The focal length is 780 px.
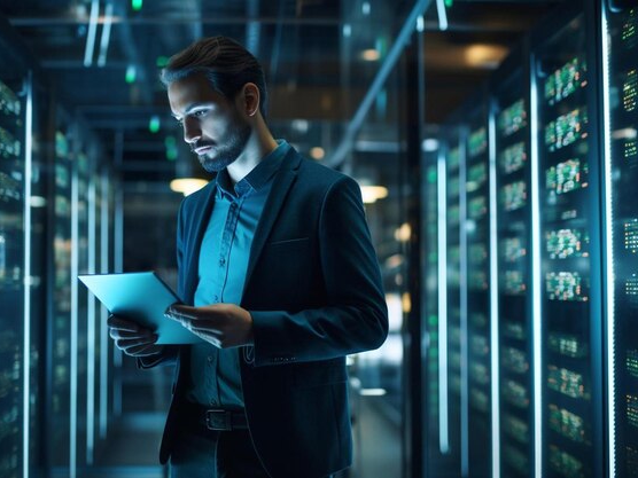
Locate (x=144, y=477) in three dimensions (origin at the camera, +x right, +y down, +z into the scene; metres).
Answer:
(-1.28, 1.75, 5.70)

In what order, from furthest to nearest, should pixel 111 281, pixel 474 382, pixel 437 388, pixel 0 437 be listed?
pixel 437 388 > pixel 474 382 > pixel 0 437 > pixel 111 281

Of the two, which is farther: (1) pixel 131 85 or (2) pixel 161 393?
(2) pixel 161 393

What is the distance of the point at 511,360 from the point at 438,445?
2.04 m

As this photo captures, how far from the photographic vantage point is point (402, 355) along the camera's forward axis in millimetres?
4141

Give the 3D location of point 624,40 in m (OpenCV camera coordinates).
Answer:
(0.87, -0.56, 2.21)

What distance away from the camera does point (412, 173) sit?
3.77 m

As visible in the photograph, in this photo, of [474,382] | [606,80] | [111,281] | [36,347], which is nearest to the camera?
[111,281]

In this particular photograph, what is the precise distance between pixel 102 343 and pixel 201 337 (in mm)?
5154

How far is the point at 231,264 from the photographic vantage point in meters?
1.57

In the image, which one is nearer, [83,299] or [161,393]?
[83,299]

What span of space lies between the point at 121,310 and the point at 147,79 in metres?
4.22

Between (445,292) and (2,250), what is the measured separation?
10.3ft

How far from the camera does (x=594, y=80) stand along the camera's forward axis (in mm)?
2354

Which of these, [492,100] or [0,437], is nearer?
[0,437]

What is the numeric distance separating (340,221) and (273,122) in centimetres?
513

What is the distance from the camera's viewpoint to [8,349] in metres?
3.13

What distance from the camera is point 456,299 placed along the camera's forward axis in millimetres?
5086

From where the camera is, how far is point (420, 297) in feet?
12.2

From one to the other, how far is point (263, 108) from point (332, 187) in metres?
0.30

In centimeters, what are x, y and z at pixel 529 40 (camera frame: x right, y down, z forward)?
(88, -83, 324)

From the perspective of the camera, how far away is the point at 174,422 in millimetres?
1574

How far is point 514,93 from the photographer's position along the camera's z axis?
12.0 ft
